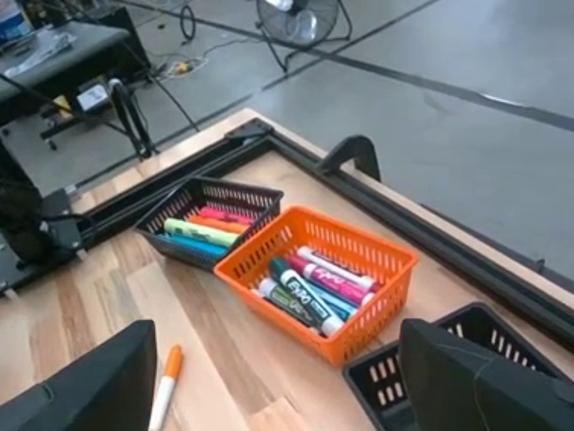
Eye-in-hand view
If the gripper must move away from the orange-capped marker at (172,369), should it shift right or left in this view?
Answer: Right
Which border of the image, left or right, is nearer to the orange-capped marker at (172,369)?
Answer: Left
